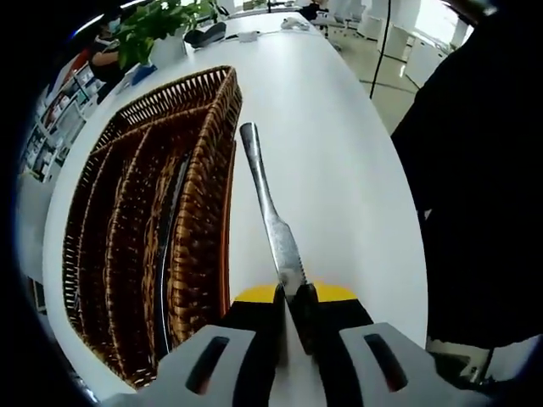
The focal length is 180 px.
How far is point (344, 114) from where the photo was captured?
191 mm

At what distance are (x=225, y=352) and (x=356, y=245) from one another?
0.390ft

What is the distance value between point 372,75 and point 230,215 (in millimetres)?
2328

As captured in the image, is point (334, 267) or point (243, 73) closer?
point (334, 267)

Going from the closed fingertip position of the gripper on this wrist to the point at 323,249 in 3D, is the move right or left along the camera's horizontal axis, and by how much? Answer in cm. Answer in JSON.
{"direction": "right", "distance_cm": 3.0}

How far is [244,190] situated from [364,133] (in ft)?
0.476

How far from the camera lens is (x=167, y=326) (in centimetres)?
10.3

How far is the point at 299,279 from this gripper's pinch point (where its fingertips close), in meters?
0.012

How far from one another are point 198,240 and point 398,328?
171mm

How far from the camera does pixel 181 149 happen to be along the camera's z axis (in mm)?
168

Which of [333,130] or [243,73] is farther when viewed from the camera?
[243,73]

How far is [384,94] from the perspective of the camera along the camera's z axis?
4.380 feet

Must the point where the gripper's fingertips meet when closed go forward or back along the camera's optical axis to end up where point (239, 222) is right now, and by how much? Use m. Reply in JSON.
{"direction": "forward", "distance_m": 0.020}

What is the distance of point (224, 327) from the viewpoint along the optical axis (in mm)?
62

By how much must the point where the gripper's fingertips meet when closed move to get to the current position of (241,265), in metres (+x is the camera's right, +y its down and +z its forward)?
(-0.034, -0.006, 0.007)

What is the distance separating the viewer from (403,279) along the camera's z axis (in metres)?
0.120

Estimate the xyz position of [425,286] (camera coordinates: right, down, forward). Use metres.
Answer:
(0.124, 0.071, 0.116)

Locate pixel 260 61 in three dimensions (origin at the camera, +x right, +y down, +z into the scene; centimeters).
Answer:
(-5.7, -29.5, 26.5)

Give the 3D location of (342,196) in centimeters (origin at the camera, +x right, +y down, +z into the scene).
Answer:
(4.6, -1.1, 15.0)

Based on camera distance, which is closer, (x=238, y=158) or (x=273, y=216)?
(x=273, y=216)

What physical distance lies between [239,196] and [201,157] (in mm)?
52

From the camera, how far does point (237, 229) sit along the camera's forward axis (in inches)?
5.58

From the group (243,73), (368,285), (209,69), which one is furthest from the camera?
(243,73)

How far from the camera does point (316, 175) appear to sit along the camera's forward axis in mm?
158

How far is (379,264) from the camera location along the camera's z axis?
127 mm

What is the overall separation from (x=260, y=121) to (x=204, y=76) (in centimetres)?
11.6

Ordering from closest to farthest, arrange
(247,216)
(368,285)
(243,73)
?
(368,285) → (247,216) → (243,73)
